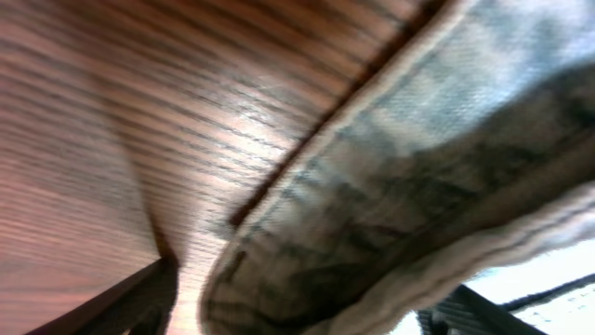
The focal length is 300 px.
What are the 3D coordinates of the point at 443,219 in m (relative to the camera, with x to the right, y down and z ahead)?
(0.039, 0.014, 0.081)

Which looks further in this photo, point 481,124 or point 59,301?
point 59,301

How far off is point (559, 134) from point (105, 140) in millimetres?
94

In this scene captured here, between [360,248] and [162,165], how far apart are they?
0.058 metres

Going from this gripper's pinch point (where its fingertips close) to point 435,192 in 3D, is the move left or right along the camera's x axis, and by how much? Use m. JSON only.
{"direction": "right", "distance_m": 0.034}

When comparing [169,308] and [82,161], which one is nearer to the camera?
[82,161]

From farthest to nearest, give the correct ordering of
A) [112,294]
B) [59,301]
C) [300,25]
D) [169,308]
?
[59,301]
[169,308]
[112,294]
[300,25]

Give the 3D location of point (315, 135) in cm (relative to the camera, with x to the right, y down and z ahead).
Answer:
(0.3, -0.7, 6.2)

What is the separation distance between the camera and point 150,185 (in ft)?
0.233

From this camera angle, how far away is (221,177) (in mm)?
70

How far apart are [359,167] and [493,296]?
0.285 feet

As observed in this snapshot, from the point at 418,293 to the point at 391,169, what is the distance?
0.142 feet

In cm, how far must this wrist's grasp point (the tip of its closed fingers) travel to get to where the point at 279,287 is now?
0.9

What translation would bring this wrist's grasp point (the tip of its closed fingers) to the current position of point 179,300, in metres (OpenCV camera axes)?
(-0.044, 0.016, 0.018)

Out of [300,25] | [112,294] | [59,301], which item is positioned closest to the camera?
[300,25]

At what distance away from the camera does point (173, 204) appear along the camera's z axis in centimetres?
7.6

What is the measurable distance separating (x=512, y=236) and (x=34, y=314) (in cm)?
17.4

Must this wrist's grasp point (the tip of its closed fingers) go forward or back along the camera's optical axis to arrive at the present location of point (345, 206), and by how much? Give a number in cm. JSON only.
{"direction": "back", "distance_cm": 1.9}

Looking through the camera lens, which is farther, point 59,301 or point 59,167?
point 59,301

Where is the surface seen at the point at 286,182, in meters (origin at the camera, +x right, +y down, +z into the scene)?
(-0.003, 0.003, 0.071)

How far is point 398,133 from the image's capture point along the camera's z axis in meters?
0.061

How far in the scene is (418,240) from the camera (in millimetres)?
85

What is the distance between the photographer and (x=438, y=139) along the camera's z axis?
0.062 meters

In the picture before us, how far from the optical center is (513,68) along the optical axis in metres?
0.052

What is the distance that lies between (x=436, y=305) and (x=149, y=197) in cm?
8.0

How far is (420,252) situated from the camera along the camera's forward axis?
86mm

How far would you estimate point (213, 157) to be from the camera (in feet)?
0.214
